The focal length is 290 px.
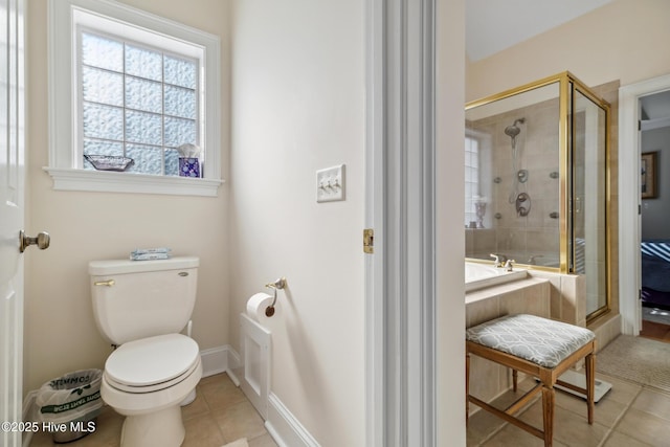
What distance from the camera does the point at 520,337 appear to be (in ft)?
4.56

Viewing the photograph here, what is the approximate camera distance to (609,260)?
2.57m

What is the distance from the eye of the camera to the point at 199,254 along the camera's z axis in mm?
1932

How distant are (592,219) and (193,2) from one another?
349 centimetres

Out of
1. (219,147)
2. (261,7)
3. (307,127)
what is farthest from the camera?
(219,147)

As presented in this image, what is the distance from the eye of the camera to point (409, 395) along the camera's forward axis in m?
0.75

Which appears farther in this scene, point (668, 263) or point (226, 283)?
point (668, 263)

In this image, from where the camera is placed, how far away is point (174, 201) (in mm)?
1844

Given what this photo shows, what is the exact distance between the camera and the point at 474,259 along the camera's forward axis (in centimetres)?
291

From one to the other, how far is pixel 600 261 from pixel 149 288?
11.3 feet

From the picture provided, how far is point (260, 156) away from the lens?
160 cm

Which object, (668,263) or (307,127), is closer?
(307,127)

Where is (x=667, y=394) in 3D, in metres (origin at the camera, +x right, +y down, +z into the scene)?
(1.91, 0.98, 1.67)

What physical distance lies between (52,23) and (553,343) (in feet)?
9.66

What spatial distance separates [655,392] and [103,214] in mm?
3341

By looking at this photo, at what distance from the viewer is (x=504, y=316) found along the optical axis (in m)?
1.72

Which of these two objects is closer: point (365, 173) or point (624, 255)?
point (365, 173)

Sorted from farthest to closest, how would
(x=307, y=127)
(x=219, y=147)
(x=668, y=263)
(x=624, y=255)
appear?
(x=668, y=263)
(x=624, y=255)
(x=219, y=147)
(x=307, y=127)

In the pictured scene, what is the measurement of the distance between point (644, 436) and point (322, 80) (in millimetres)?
2167

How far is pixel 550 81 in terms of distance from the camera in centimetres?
229

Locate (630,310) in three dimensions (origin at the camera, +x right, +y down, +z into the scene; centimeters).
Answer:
(252, 74, 249)

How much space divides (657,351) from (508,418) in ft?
6.28

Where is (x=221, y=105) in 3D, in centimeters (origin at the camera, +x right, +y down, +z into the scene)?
(-78, -82, 201)
